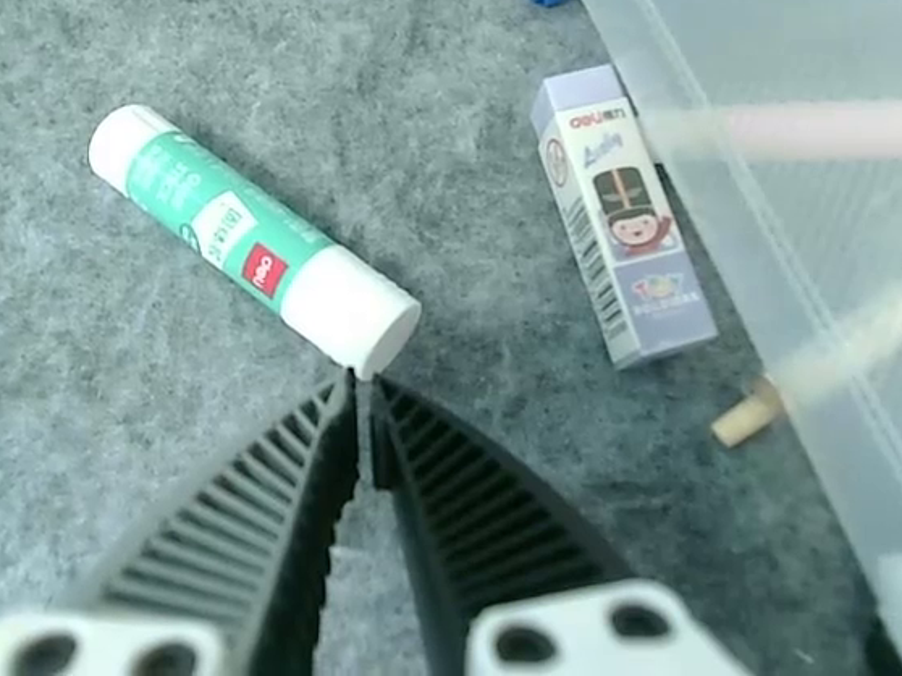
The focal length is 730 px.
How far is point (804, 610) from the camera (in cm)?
15.3
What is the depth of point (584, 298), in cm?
17.1
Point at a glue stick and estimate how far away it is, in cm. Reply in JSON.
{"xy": [330, 296], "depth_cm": 15.3}
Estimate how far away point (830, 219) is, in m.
0.140
